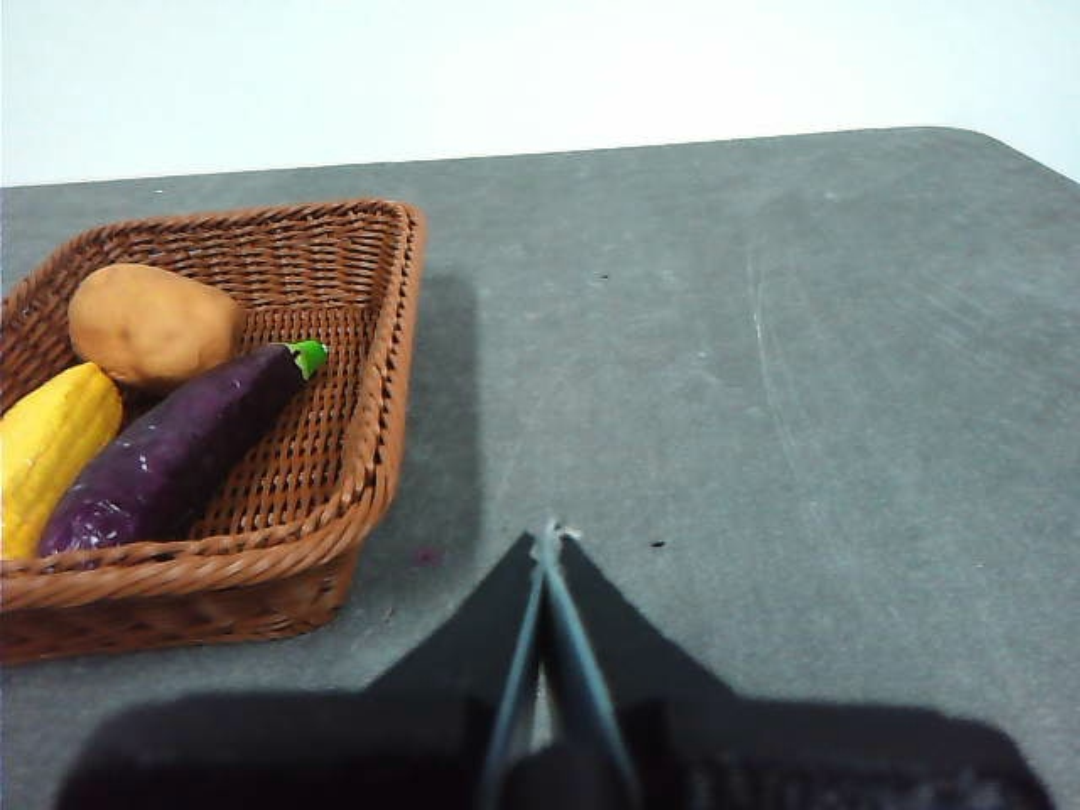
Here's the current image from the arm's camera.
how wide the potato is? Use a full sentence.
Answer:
The breadth of the potato is about 2.1 in.
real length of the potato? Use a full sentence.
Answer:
The true length of the potato, not its pixel size, is 3.0 in.
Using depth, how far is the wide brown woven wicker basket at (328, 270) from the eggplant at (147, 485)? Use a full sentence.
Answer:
The wide brown woven wicker basket at (328, 270) and the eggplant at (147, 485) sit about 8.5 in from each other.
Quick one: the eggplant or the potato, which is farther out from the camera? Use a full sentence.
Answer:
Between the potato and the eggplant, the more distant from the lens is the potato.
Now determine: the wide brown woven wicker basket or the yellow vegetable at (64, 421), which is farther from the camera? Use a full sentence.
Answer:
Seen from the camera, of the wide brown woven wicker basket and the yellow vegetable at (64, 421) the further one is the wide brown woven wicker basket.
